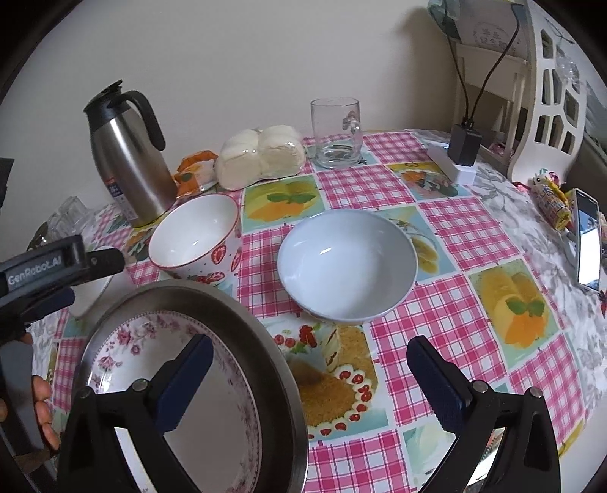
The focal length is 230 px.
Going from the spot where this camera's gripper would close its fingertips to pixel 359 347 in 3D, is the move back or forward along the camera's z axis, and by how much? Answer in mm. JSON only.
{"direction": "forward", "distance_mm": 63}

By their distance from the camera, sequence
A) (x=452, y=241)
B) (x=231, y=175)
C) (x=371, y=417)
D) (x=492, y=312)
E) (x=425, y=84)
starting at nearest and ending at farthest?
(x=371, y=417) < (x=492, y=312) < (x=452, y=241) < (x=231, y=175) < (x=425, y=84)

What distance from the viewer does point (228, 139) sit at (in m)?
0.36

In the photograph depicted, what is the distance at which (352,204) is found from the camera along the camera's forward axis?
305 mm

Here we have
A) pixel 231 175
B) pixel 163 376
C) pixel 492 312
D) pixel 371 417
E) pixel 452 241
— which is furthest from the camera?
pixel 231 175

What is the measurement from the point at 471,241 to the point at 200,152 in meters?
0.53

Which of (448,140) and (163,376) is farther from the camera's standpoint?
(448,140)

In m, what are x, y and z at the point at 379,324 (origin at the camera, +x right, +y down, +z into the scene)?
(0.066, 0.053, 0.203)

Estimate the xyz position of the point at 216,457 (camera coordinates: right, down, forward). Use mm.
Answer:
(-72, 150, 128)

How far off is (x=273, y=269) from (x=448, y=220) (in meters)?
0.24

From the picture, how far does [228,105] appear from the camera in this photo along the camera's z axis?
41.1cm

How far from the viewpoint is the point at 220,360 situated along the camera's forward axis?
0.498 feet

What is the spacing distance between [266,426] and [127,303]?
0.540 feet

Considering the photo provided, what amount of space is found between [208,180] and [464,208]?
1.393 feet

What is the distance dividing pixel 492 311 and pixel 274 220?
289 mm

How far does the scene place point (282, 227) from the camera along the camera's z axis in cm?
29.7

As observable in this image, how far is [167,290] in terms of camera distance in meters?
0.17

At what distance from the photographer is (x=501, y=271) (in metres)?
0.21

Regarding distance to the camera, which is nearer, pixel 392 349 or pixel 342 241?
pixel 392 349

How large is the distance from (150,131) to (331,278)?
347 millimetres

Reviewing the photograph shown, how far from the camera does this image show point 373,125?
1.637ft

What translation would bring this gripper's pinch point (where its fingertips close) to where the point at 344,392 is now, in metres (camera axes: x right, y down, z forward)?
(0.029, 0.065, 0.040)

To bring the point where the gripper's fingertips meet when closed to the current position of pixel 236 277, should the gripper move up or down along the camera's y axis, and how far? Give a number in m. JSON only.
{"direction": "up", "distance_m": 0.025}

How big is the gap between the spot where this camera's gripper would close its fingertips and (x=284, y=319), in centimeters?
9.2

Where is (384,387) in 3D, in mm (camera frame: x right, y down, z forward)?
(63, 99, 167)

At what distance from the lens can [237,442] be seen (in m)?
0.13

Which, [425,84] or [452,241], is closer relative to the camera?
[452,241]
